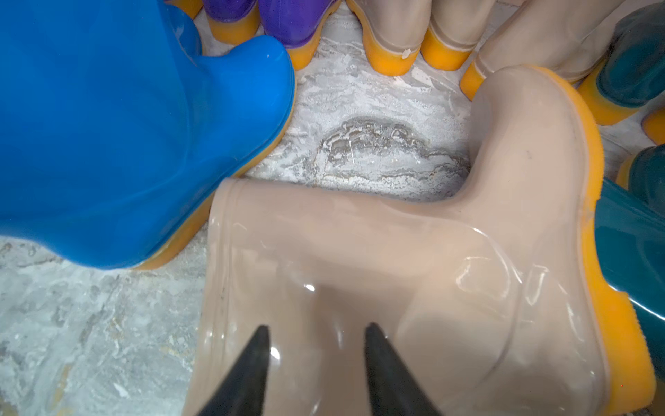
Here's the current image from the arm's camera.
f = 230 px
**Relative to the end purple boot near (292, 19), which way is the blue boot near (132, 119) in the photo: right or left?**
left

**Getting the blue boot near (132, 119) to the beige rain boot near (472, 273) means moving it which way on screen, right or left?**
right

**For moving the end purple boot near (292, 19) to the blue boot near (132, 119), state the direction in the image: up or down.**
down

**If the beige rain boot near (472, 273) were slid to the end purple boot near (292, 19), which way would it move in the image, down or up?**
up

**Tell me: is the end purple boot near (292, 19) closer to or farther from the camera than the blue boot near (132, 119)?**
farther

